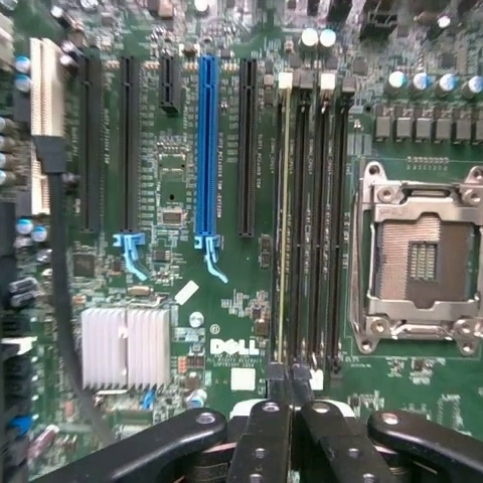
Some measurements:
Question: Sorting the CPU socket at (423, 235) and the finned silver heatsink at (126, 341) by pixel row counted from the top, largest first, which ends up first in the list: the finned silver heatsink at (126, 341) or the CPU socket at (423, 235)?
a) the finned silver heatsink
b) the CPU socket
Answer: a

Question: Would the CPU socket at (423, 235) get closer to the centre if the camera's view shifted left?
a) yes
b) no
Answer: b

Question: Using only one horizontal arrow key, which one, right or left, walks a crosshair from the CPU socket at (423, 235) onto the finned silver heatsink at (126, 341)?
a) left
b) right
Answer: a

